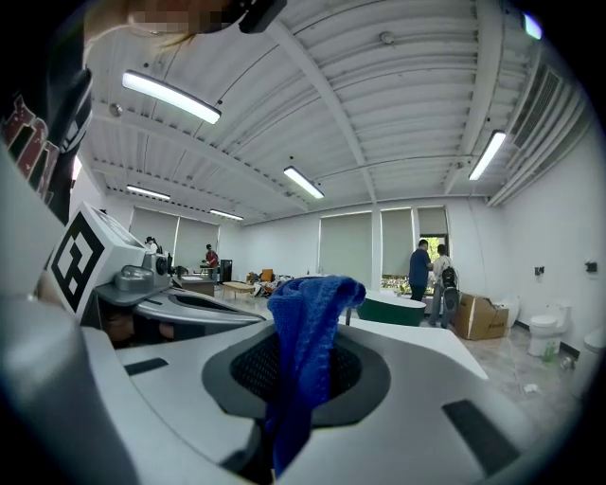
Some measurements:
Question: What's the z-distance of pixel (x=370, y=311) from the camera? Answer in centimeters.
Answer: 202.9 cm.

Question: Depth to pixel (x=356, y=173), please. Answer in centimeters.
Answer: 257.5 cm.

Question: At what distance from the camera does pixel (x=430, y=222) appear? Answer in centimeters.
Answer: 269.9 cm.

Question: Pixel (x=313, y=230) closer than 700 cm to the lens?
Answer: Yes.

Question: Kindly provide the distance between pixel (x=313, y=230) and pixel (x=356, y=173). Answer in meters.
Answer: 2.068 m.

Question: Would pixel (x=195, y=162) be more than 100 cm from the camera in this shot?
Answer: Yes.

